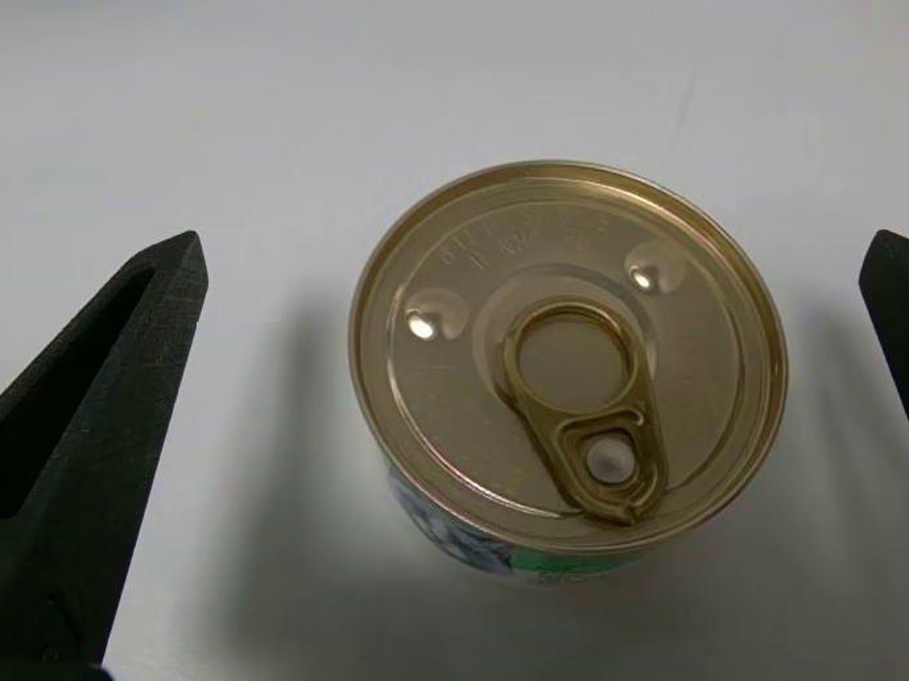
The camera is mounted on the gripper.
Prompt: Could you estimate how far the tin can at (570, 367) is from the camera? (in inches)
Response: 5.2

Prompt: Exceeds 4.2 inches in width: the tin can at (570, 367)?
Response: No.

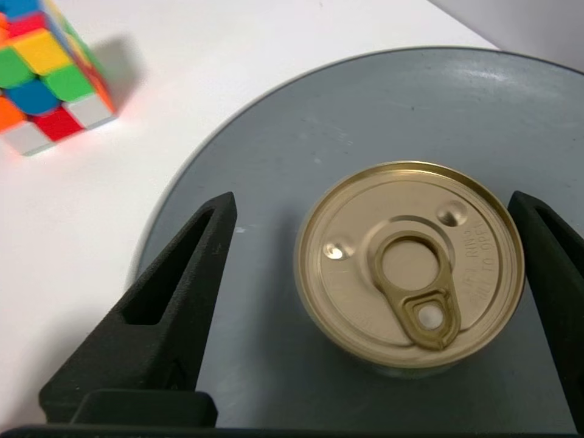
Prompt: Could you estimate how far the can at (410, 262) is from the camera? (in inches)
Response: 4.2

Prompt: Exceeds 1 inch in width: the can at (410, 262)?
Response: Yes.

